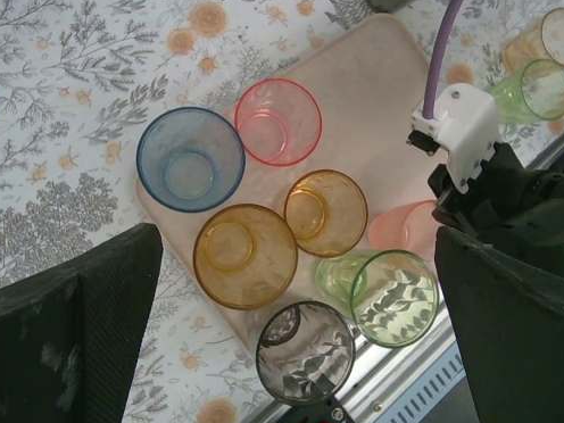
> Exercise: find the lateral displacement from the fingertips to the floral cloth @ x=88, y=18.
left: 8.8 inches
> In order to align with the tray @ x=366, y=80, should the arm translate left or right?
right
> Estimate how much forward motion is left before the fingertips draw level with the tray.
about 14.2 inches
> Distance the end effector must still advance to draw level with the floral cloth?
about 13.7 inches
